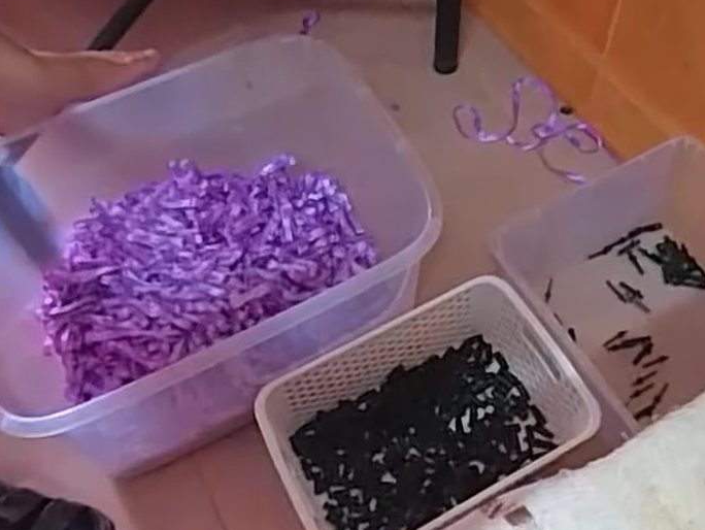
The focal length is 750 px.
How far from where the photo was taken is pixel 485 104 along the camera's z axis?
1200mm

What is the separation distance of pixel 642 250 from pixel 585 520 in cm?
69.0

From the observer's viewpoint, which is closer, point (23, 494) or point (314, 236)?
point (23, 494)

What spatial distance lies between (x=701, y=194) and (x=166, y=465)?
2.311 feet

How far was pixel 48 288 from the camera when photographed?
895mm

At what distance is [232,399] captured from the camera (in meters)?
0.83

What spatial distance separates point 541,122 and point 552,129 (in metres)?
0.02

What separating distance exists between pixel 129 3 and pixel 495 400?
76.2 cm

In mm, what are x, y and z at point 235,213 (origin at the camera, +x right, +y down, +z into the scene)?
(-139, -63, 903)

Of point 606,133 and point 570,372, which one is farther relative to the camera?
point 606,133

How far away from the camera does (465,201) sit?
1099 mm

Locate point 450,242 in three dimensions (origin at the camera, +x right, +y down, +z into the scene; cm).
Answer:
(14.3, -3.5, 108.5)

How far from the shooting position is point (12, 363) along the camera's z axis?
32.18 inches

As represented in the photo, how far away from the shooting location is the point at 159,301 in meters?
0.84

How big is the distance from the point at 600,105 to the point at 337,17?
43.3 centimetres

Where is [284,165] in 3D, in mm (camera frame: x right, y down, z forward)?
(-86, -131, 968)

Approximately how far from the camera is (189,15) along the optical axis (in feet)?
3.70

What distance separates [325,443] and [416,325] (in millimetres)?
167

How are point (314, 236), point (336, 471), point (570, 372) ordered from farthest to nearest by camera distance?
point (314, 236)
point (336, 471)
point (570, 372)

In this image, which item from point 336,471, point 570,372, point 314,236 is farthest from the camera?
point 314,236

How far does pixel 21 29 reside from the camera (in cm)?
125.5

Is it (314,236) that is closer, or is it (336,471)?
(336,471)

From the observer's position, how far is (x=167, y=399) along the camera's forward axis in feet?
2.72
